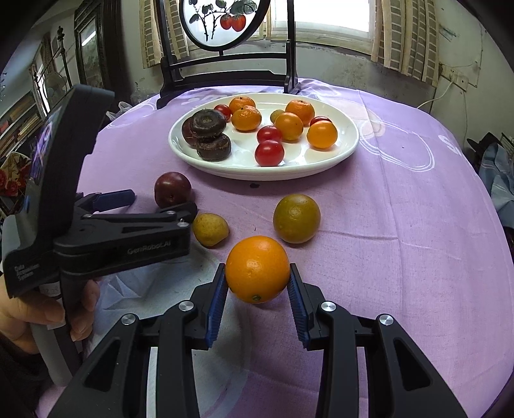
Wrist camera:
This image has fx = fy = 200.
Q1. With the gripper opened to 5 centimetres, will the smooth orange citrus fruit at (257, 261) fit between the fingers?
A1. yes

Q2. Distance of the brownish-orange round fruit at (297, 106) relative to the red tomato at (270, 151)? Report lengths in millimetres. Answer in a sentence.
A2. The red tomato at (270, 151) and the brownish-orange round fruit at (297, 106) are 126 millimetres apart.

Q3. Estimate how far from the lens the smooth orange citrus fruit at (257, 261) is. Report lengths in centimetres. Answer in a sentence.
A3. The smooth orange citrus fruit at (257, 261) sits 10 centimetres from the camera.

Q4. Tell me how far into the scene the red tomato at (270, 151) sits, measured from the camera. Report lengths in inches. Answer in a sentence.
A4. In this image, the depth of the red tomato at (270, 151) is roughly 7 inches.

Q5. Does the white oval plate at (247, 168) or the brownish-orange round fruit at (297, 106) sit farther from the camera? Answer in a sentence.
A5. Between the brownish-orange round fruit at (297, 106) and the white oval plate at (247, 168), the one that lies farther from the camera is the brownish-orange round fruit.

